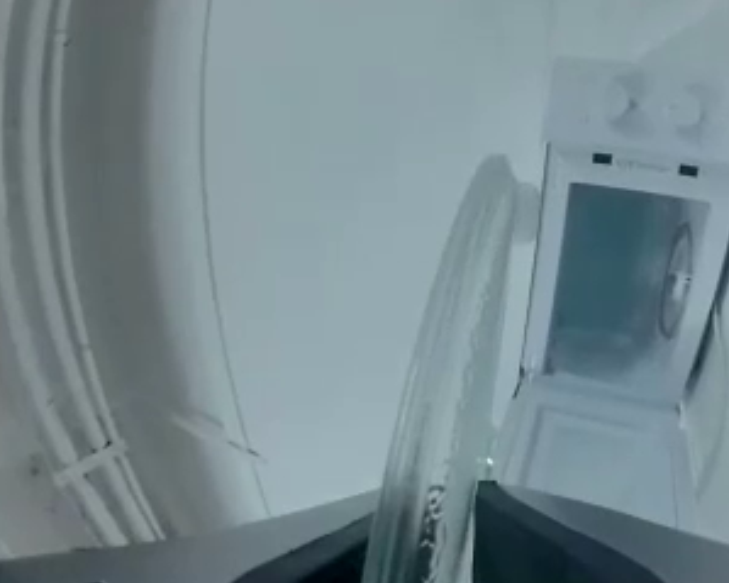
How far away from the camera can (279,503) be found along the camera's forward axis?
169.2cm

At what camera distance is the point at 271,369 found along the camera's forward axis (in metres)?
1.333

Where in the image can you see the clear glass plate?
(454, 386)

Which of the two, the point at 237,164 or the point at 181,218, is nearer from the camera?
the point at 237,164

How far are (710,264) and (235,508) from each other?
8.073 ft

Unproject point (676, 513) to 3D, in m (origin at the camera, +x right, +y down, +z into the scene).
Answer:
(0.316, 0.246, 0.262)

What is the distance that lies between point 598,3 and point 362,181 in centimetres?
63.4

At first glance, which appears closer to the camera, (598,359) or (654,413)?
(654,413)

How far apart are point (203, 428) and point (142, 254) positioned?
34.76 inches

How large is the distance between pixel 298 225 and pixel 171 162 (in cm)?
70.4

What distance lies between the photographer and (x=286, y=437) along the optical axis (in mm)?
1432

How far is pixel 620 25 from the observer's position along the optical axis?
18.44 inches

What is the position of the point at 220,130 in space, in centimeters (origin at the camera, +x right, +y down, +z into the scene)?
(-47.4, -50.1, 115.3)

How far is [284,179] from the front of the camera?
3.413 feet

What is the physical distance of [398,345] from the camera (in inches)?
38.09

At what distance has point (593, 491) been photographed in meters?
0.332

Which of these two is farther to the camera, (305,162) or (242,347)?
(242,347)

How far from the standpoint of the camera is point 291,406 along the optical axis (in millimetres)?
1336
